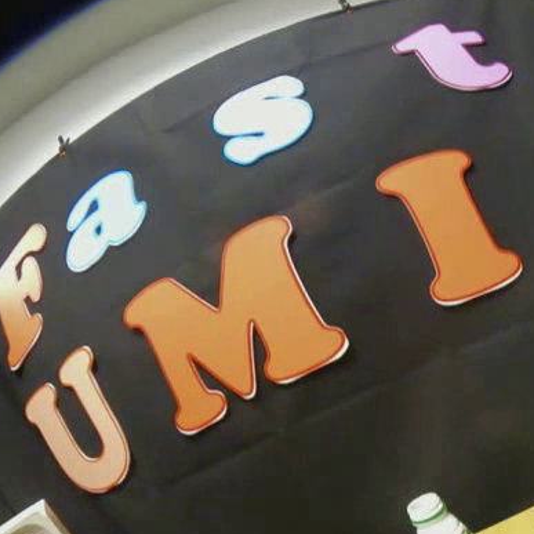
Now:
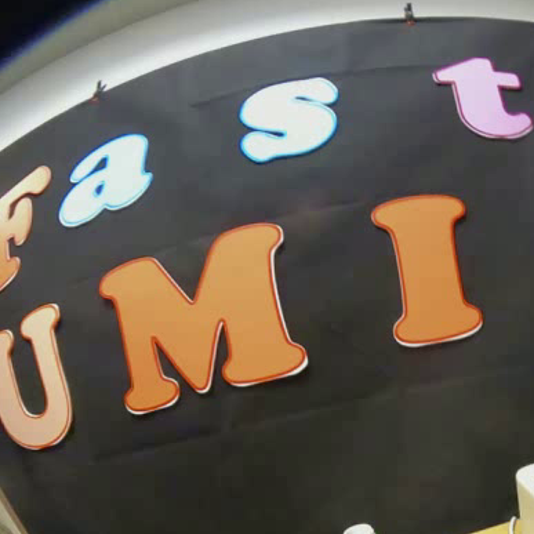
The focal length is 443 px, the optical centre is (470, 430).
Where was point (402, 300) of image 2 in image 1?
[431, 260]
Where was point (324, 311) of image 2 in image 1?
[353, 289]
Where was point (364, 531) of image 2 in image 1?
[430, 501]
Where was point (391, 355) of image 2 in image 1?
[433, 320]
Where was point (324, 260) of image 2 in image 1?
[340, 238]
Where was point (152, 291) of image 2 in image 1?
[176, 310]
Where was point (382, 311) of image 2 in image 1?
[414, 276]
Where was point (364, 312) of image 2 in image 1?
[395, 281]
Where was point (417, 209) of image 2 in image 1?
[421, 168]
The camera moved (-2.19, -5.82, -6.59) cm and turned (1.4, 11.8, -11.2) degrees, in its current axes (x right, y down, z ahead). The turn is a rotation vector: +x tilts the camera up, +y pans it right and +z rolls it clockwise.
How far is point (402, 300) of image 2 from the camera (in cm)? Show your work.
Match in image 1: (431, 260)
Lens distortion: too large to triangulate
Depth by eye ≈ 68.0 cm
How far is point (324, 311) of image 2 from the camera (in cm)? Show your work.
Match in image 1: (353, 289)
Lens distortion: too large to triangulate
Depth by eye ≈ 65.3 cm
